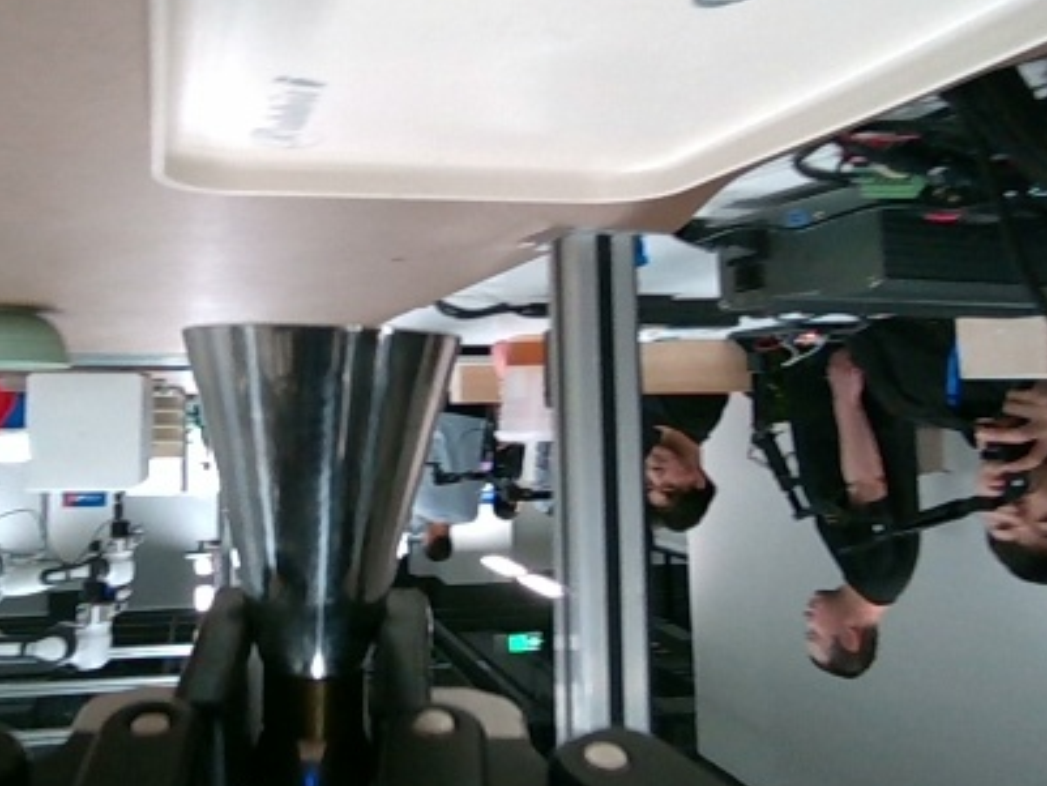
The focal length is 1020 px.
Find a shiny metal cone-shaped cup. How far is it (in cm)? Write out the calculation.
Pixel: (314, 411)
Edges: (309, 677), (321, 327)
Apparent size = sqrt((321 - 309)^2 + (677 - 327)^2) = 350 px
Physical size ≈ 4.9 cm
Distance from the camera = focal length * physical size / apparent size = 1020 * 4.9 / 350 = 14.3 cm
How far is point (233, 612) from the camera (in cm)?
14.9
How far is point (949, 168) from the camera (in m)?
0.398
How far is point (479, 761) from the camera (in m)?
0.111
